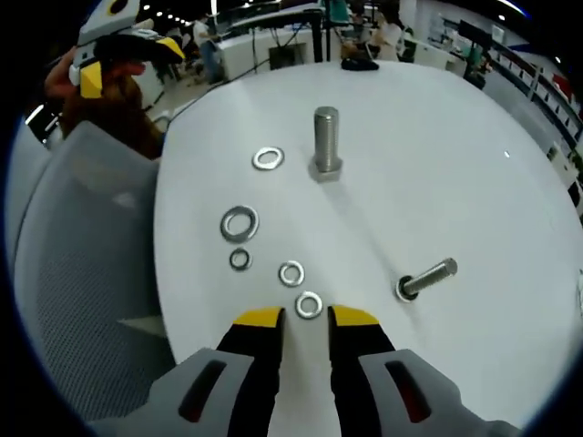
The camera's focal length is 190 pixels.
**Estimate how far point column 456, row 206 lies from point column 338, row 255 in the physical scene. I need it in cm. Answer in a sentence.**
Measured in 3D, the distance from point column 338, row 255 to point column 456, row 206 is 14.0 cm.

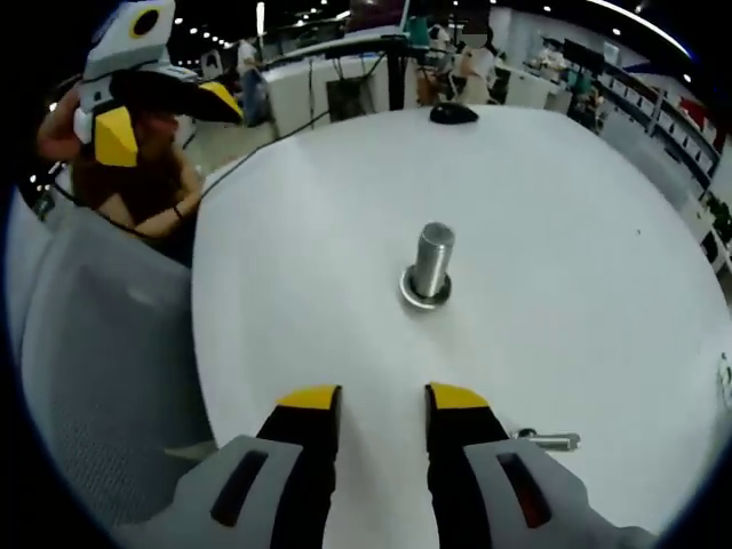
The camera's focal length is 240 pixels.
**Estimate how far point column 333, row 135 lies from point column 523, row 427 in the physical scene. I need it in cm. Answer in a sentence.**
Measured in 3D, the distance from point column 523, row 427 to point column 333, row 135 is 45.1 cm.

